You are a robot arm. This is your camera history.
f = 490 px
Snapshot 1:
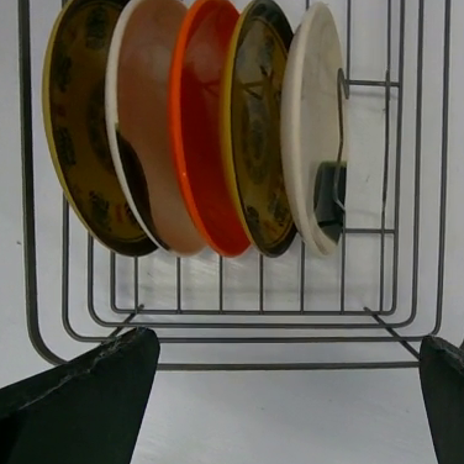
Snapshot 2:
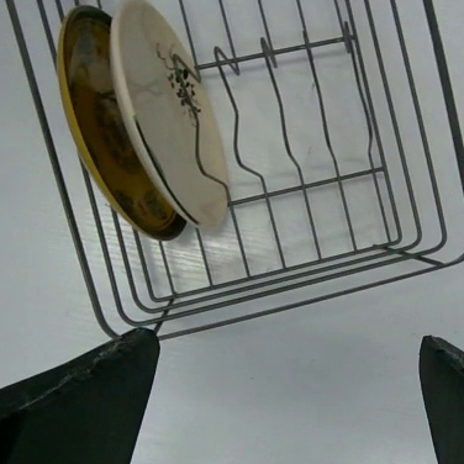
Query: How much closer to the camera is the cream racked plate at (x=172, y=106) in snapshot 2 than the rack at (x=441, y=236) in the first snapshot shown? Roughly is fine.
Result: 8 centimeters
